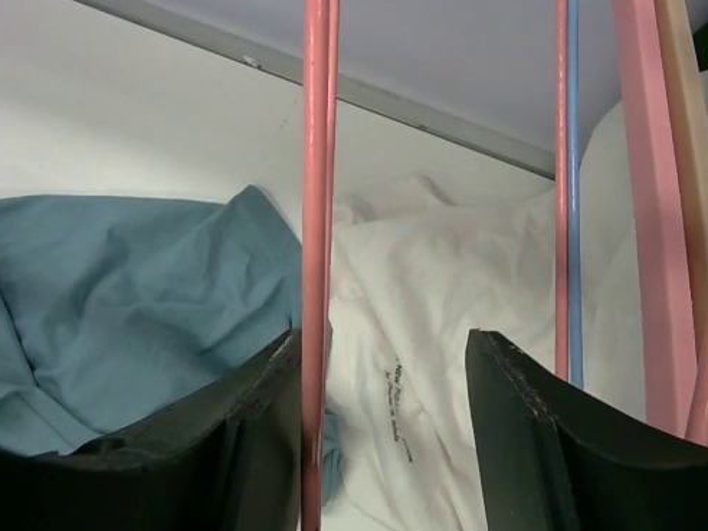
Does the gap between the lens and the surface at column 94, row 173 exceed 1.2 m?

No.

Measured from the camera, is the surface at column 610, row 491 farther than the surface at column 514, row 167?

No.

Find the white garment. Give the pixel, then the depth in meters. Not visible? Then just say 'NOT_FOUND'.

column 425, row 308, 0.467 m

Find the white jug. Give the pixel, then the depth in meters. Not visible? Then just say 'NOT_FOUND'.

NOT_FOUND

